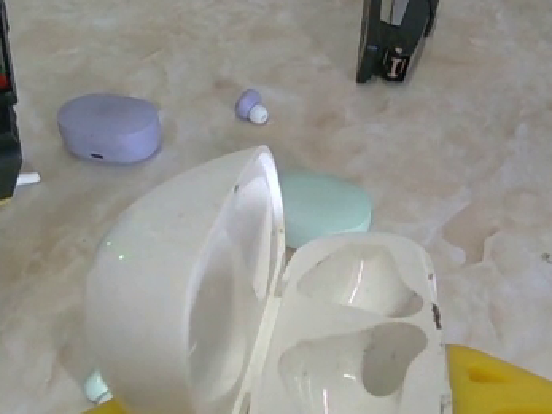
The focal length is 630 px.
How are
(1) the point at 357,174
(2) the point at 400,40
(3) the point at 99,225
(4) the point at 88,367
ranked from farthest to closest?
(2) the point at 400,40
(1) the point at 357,174
(3) the point at 99,225
(4) the point at 88,367

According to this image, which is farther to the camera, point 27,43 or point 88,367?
point 27,43

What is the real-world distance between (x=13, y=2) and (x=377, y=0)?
0.310 meters

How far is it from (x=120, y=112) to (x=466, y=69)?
0.256 m

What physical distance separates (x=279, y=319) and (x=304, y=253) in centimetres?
1.5

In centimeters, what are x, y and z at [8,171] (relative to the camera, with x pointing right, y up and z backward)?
(-11.3, 1.6, -28.1)

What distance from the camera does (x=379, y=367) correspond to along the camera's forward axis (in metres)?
0.072

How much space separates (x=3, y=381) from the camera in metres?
0.280

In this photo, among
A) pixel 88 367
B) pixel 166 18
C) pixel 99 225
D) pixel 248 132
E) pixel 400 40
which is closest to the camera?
pixel 88 367

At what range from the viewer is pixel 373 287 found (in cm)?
8.5

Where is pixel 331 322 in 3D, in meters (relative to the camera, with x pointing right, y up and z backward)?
(0.007, -0.013, -0.074)

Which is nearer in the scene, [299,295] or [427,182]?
[299,295]

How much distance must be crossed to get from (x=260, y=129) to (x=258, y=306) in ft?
1.107

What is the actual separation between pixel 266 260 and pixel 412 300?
0.019m

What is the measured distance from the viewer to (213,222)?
6.6cm

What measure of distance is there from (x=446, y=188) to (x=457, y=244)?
4.5cm

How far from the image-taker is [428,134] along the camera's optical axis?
0.401 metres

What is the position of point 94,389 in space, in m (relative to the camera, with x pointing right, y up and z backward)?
(-0.072, -0.073, -0.270)

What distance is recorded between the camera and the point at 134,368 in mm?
60

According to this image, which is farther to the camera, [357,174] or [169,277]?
[357,174]

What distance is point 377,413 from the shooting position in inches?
2.59

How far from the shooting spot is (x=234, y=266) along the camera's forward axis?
7.1 centimetres

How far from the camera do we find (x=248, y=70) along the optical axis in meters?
0.462
